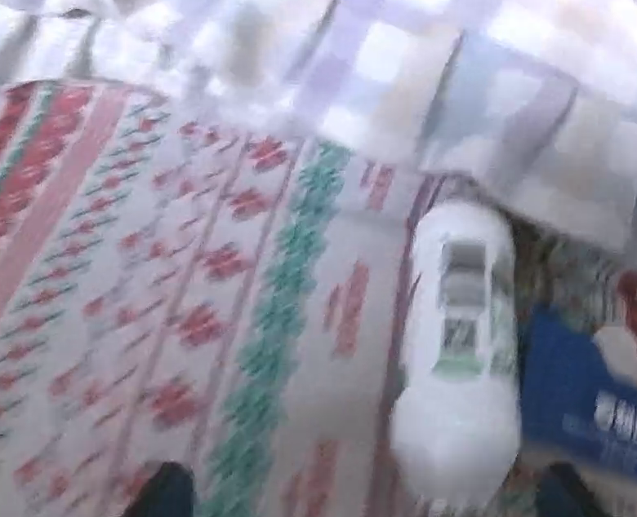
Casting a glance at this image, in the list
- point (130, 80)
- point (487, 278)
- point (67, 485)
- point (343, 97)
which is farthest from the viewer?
point (130, 80)

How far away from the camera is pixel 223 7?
16.5cm

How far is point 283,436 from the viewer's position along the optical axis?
141 mm

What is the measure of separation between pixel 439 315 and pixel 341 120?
0.081 m

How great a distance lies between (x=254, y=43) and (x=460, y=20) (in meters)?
0.073

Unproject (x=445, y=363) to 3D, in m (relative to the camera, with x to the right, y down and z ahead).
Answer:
(0.034, 0.028, 0.131)

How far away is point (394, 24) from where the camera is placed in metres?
0.164

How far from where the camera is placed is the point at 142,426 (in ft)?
0.440

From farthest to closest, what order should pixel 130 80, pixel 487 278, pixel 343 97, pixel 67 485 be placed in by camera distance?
pixel 130 80, pixel 343 97, pixel 487 278, pixel 67 485

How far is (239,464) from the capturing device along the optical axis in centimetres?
13.2

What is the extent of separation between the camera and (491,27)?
15.8 cm

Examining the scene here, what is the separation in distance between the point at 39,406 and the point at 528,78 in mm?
190

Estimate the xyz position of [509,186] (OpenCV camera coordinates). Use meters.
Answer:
(0.064, -0.026, 0.162)

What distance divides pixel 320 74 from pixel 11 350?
5.57 inches

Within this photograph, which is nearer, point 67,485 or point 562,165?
point 67,485

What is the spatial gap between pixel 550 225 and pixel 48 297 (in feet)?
0.571

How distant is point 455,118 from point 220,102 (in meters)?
0.088

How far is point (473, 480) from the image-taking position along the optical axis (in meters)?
0.113

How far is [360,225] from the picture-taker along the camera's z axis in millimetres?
199

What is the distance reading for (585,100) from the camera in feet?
0.504

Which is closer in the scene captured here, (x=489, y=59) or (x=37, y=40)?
(x=489, y=59)

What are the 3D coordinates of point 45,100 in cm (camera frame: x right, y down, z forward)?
(-12.4, -7.6, 19.8)

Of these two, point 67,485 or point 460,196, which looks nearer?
point 67,485
